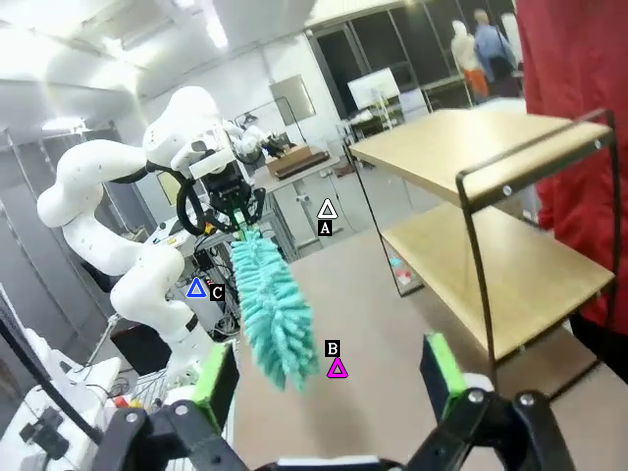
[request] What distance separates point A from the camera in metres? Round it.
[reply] I'd say 4.16 m.
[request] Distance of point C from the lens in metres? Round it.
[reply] That's 2.43 m.
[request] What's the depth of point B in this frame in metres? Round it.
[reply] It's roughly 0.64 m from the lens.
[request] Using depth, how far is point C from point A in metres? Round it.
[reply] They're about 2.13 m apart.
